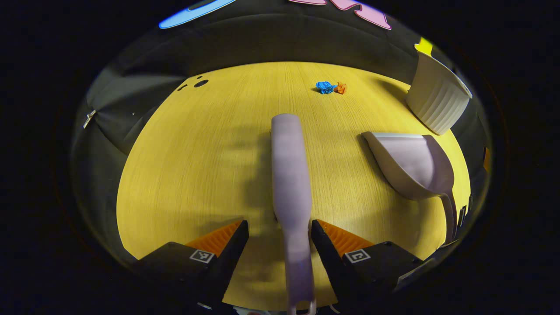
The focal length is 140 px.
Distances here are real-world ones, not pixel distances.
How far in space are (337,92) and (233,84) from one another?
27.2cm

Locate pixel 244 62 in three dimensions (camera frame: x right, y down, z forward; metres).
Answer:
(-0.133, -0.419, 0.398)

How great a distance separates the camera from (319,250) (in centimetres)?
10.2

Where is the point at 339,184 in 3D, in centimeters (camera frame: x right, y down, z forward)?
(7.7, 3.6, 16.7)

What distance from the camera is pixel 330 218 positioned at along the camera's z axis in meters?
0.145

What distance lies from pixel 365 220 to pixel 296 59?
0.578m

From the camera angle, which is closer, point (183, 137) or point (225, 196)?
point (225, 196)

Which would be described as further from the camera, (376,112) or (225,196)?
(376,112)

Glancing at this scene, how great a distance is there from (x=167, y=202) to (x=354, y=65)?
728mm

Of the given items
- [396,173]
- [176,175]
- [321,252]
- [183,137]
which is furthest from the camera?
[183,137]

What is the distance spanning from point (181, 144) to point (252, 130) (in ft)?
0.462

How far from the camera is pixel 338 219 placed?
143 millimetres

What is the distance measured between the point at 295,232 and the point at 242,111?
242mm

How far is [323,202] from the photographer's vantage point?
6.12 inches

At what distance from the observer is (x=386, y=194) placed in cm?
15.2

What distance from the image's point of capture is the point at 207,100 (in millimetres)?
285

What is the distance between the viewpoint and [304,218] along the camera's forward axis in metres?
0.110

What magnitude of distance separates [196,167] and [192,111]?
0.183m

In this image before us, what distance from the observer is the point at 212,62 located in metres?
0.360

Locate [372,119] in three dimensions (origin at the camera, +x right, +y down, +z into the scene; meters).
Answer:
(0.191, -0.094, 0.230)

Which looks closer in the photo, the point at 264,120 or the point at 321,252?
the point at 321,252

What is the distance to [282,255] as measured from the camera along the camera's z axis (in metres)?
0.124

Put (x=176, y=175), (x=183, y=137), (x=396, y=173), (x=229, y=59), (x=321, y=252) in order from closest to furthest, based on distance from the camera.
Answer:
1. (x=321, y=252)
2. (x=396, y=173)
3. (x=176, y=175)
4. (x=183, y=137)
5. (x=229, y=59)
